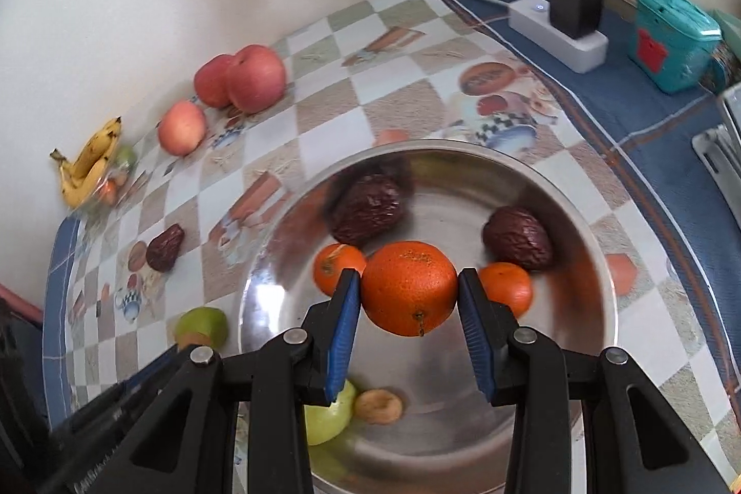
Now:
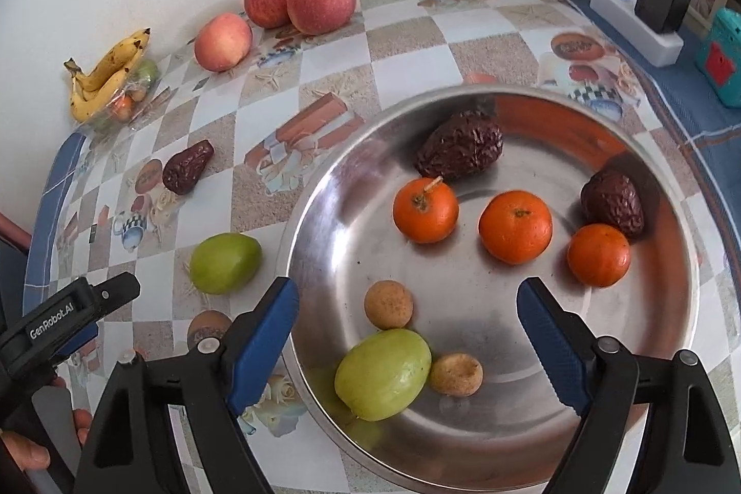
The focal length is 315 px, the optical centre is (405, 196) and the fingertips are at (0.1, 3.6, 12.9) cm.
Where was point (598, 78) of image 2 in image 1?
[508, 105]
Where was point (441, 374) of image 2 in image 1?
[360, 407]
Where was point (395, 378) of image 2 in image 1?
[323, 410]
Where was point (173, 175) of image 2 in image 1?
[154, 257]
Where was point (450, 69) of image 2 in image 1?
[364, 131]
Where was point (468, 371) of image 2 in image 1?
[383, 404]
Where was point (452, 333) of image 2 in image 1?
[368, 371]
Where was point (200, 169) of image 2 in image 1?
[176, 249]
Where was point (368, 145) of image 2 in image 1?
[290, 220]
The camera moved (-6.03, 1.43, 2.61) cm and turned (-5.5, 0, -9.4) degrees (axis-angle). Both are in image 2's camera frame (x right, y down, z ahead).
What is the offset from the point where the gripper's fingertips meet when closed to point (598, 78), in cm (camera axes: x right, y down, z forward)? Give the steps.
Same point in image 1: (508, 105)
Lens distortion: too large to triangulate
Estimated depth ≈ 21.1 cm
Right of the camera ≈ 15.9 cm
Down from the camera ≈ -9.8 cm
Offset = (right, down, depth) - fingertips = (15.9, -9.8, 21.1) - (0.1, 3.6, 12.9) = (15.8, -13.4, 8.2) cm
Would the fingertips close on that exact spot? no
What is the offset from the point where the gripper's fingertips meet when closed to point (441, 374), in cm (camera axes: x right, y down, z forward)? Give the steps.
Same point in image 1: (360, 407)
Lens distortion: too large to triangulate
Estimated depth ≈ 13.3 cm
Right of the camera ≈ 1.7 cm
Down from the camera ≈ 8.5 cm
Offset = (right, down, depth) - fingertips = (1.7, 8.5, 13.3) - (0.1, 3.6, 12.9) = (1.6, 4.9, 0.4) cm
Would the fingertips close on that exact spot? no
